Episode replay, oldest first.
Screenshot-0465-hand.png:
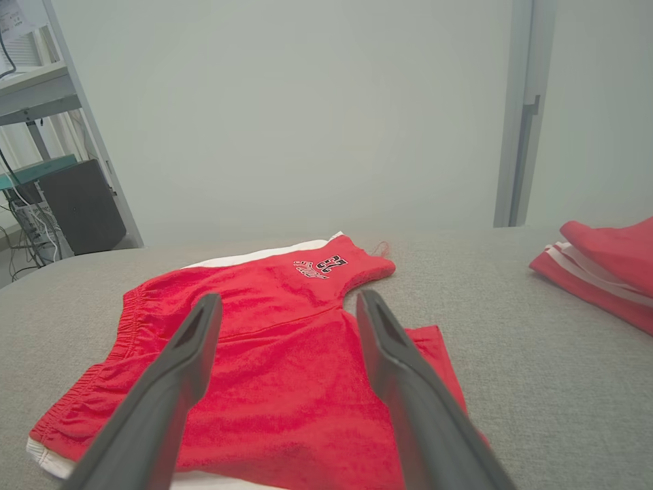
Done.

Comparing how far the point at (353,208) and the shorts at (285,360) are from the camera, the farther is the point at (353,208).
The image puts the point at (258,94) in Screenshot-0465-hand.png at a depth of 765 mm.
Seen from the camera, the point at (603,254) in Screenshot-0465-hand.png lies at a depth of 298 mm.
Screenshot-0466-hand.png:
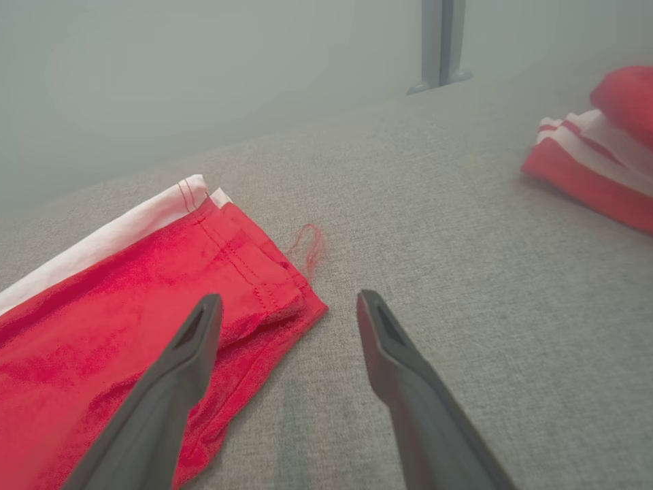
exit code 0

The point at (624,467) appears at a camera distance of 115 mm.
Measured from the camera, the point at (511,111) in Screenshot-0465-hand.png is 720 mm away.
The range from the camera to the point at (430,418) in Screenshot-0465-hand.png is 69 mm.
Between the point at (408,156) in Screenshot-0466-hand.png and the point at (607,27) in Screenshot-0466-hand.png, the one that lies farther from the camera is the point at (607,27) in Screenshot-0466-hand.png.
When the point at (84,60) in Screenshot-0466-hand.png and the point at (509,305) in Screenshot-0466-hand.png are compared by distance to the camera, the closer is the point at (509,305) in Screenshot-0466-hand.png.
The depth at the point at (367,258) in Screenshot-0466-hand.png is 201 mm.
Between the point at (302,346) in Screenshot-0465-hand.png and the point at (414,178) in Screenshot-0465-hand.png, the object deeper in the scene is the point at (414,178) in Screenshot-0465-hand.png.
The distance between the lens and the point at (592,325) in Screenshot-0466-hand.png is 149 mm.
